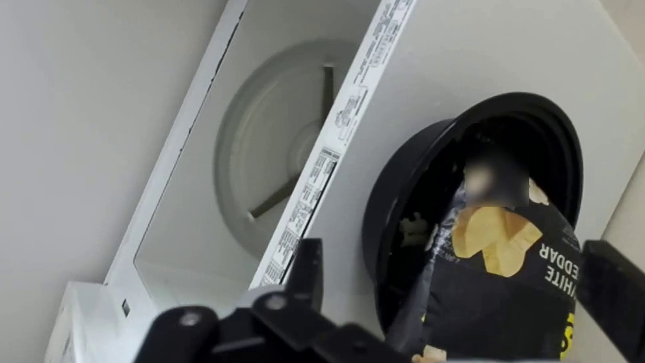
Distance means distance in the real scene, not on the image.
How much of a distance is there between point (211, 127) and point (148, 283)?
0.169 meters

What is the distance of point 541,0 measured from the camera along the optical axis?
324mm

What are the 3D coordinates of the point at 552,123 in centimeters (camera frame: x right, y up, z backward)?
(15.1, 3.8, -30.5)

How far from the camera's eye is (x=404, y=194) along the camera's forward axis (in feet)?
0.853

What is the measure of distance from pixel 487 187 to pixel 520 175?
0.093ft

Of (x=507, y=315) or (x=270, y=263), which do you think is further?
(x=270, y=263)

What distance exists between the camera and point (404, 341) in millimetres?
254

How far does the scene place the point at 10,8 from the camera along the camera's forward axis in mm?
438

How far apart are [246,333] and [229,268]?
46.9cm

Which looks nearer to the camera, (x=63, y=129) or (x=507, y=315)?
(x=507, y=315)

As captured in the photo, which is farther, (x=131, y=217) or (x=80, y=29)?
(x=131, y=217)

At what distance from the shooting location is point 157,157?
0.540m

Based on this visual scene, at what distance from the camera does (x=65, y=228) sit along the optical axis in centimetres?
51.3

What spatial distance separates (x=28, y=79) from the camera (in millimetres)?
459

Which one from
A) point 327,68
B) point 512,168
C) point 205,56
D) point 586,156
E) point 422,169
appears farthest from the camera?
point 327,68

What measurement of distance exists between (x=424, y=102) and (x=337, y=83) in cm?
28.8

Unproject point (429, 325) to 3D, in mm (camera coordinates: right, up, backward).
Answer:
(58, -78, -252)

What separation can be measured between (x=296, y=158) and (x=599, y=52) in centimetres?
33.3

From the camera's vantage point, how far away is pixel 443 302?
0.840 feet

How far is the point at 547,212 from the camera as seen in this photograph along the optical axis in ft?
0.931

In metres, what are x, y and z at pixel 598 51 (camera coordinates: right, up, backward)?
(0.225, 0.107, -0.379)

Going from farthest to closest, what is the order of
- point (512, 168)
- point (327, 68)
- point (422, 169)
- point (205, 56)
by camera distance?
point (327, 68) > point (205, 56) > point (512, 168) > point (422, 169)

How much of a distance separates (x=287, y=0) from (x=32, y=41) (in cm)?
23.8
